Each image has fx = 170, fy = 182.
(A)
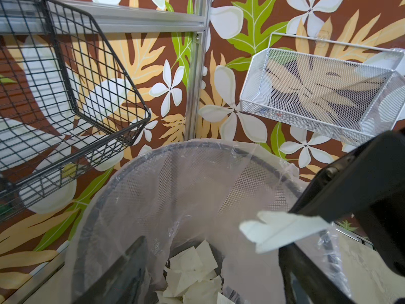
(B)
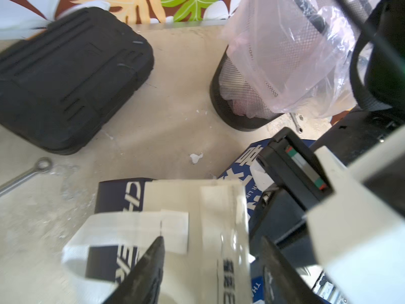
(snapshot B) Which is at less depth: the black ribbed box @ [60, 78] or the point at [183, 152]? the black ribbed box @ [60, 78]
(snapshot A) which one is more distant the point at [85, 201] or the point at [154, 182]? the point at [85, 201]
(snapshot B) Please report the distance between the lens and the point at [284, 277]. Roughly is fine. 65 mm
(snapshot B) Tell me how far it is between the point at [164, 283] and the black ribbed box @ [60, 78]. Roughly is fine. 297 mm
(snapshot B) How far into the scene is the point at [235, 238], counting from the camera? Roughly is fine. 104 mm
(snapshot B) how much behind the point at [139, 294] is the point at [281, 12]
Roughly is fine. 132 mm
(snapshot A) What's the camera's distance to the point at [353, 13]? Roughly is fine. 310 mm
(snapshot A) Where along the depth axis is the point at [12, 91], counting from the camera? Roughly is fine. 225 mm
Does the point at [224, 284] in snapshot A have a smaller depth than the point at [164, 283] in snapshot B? no
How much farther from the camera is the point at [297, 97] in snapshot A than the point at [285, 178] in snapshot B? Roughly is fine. 325 mm
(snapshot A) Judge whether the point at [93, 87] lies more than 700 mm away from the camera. no
